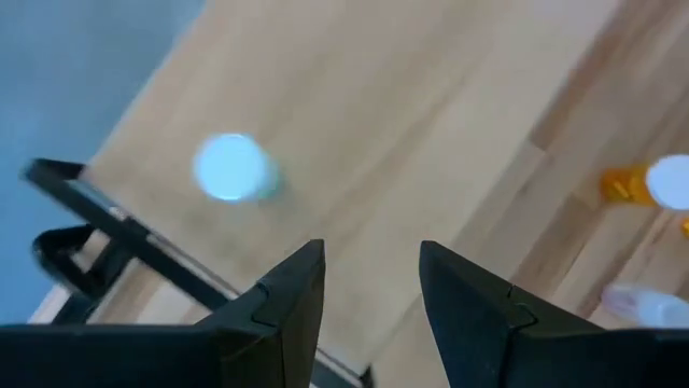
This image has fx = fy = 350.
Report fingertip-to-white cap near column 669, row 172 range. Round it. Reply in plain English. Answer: The Euclidean distance from the gripper fingertips to the white cap near column 669, row 172 is 0.31 m.
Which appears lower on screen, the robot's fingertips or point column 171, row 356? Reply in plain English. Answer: In the image, point column 171, row 356 appears lower than the robot's fingertips.
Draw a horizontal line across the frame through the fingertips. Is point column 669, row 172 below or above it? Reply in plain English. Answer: In the frame, point column 669, row 172 is above the fingertips.
